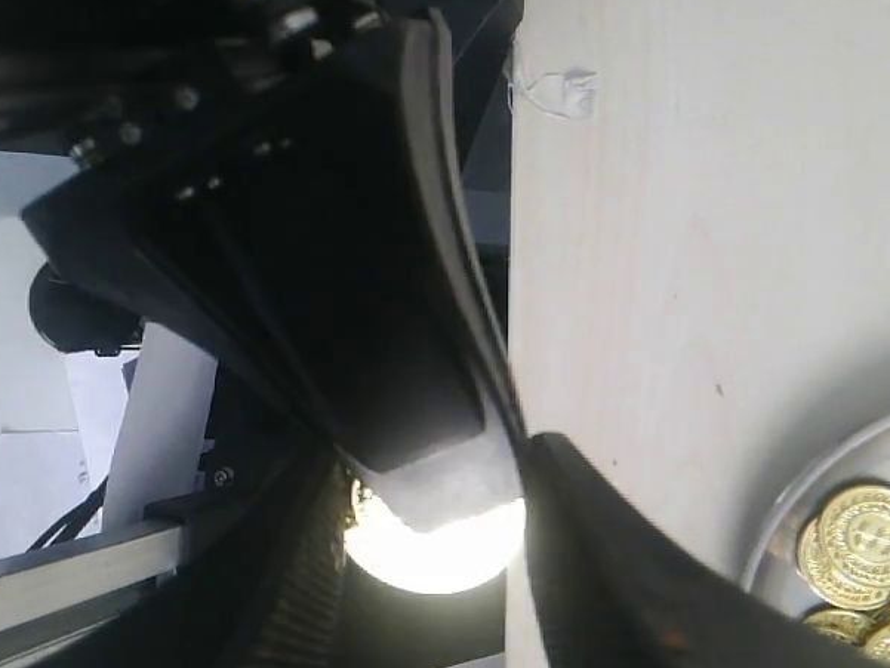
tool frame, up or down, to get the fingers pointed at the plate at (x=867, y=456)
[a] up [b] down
b
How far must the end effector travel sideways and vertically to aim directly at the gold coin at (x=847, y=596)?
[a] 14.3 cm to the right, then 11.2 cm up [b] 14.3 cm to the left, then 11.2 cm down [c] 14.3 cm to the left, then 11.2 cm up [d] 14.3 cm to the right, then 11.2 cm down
d
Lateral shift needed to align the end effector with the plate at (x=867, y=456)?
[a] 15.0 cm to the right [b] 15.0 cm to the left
a
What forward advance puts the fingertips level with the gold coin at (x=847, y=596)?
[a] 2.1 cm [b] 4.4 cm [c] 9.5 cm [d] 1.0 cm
c
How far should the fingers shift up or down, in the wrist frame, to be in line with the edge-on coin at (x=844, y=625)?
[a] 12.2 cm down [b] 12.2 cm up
a
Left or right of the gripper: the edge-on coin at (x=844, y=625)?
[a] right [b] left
a
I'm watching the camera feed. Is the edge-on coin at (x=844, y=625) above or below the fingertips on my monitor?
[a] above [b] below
b
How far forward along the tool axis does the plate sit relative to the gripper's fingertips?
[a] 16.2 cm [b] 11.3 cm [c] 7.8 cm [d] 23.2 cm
b
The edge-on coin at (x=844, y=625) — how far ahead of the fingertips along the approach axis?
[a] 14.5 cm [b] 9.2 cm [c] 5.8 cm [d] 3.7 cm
b
